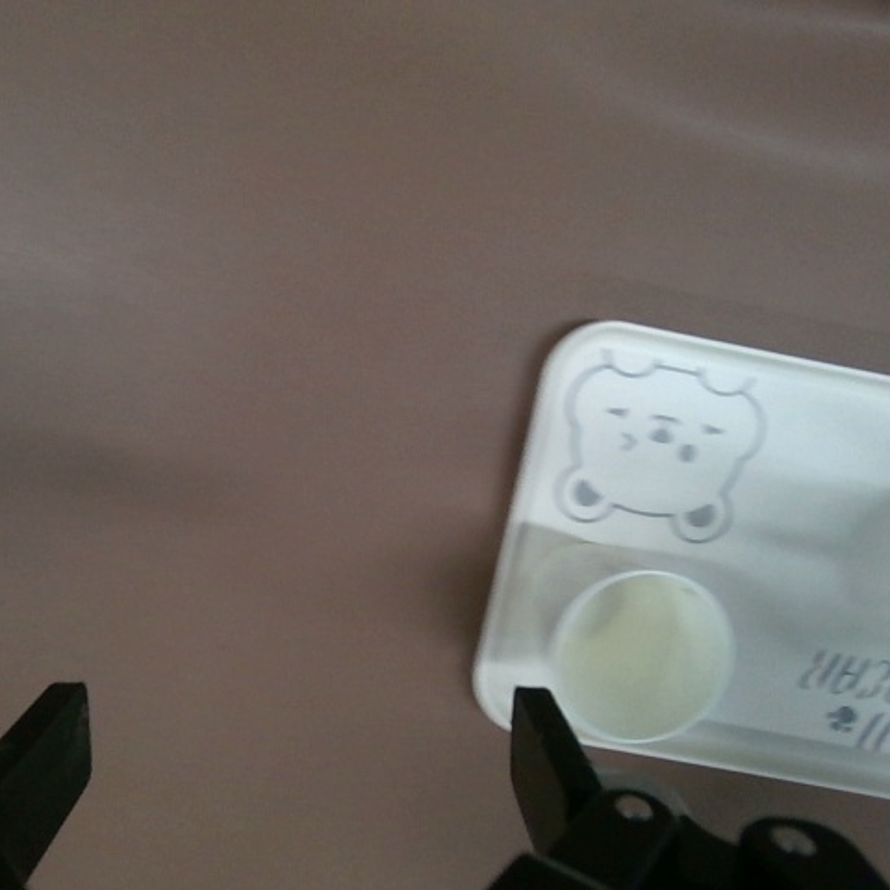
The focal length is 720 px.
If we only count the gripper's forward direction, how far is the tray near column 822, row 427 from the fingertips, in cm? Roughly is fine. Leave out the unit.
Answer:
21
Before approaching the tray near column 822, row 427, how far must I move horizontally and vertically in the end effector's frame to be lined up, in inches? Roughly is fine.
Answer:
right: 10 and up: 2
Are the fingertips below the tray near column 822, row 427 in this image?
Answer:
yes
